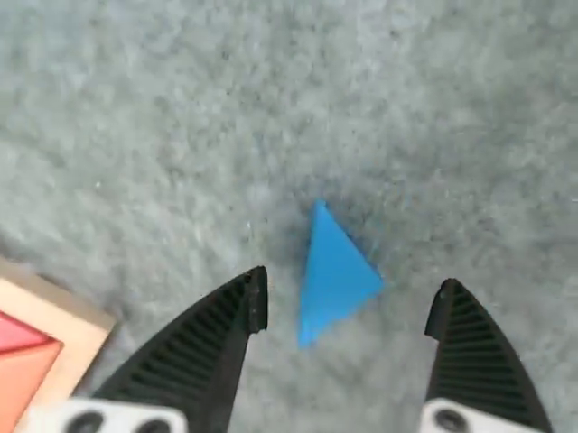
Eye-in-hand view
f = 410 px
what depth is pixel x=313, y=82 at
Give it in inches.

Approx. 4.8 in.

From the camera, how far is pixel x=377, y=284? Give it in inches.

Approx. 5.1 in.

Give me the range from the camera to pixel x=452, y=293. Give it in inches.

Approx. 4.4 in.

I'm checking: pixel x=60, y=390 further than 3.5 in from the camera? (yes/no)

Yes.

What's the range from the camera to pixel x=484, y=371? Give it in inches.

Approx. 3.4 in.

